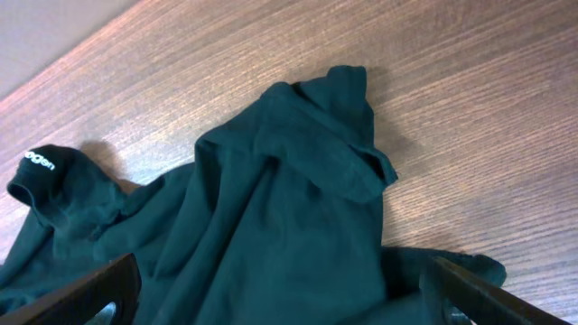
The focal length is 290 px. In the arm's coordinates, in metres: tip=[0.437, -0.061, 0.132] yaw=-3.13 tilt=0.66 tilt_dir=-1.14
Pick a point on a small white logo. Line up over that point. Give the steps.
Small white logo: pixel (37, 158)
Going straight down, the gripper lands at: (341, 236)
Error right in the image: about -0.287 m
Error up in the image: about 0.067 m
Image right, in the arm's axes = (cos(yaw), sin(yaw)) = (cos(-3.13), sin(-3.13)) = (-1.000, -0.012)
Image up, in the arm's axes = (-sin(yaw), cos(yaw)) = (0.012, -1.000)
Move = error right * image right + error up * image up = -0.287 * (-1.000, -0.012) + 0.067 * (0.012, -1.000) = (0.288, -0.064) m
Target = tip + move = (0.437, -0.061) + (0.288, -0.064) = (0.725, -0.125) m
Distance to move = sqrt(0.288^2 + (-0.064)^2) = 0.295 m
Lined up before moving (within 0.02 m)? 0.295 >= 0.02, so no
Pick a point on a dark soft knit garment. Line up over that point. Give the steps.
Dark soft knit garment: pixel (249, 231)
Going straight down, the gripper lands at: (341, 236)
Error right in the image: about -0.079 m
Error up in the image: about 0.002 m
Image right, in the arm's axes = (cos(yaw), sin(yaw)) = (cos(-3.13), sin(-3.13)) = (-1.000, -0.012)
Image up, in the arm's axes = (-sin(yaw), cos(yaw)) = (0.012, -1.000)
Move = error right * image right + error up * image up = -0.079 * (-1.000, -0.012) + 0.002 * (0.012, -1.000) = (0.079, -0.001) m
Target = tip + move = (0.437, -0.061) + (0.079, -0.001) = (0.516, -0.062) m
Distance to move = sqrt(0.079^2 + (-0.001)^2) = 0.079 m
Lined up before moving (within 0.02 m)? 0.079 >= 0.02, so no
